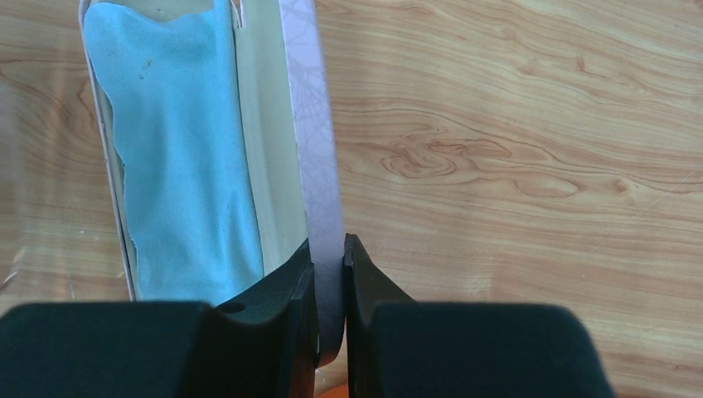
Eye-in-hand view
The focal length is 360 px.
The distance from the camera to the spot at (622, 189) comes out to 23 centimeters.
The distance from the camera to the spot at (196, 291) comes out to 19 centimeters.
The distance from the camera to the spot at (654, 328) comes out to 24 centimeters.
The distance from the camera to the spot at (211, 124) comes out to 19 centimeters.
The distance from the camera to the spot at (408, 251) comes out to 21 centimeters.
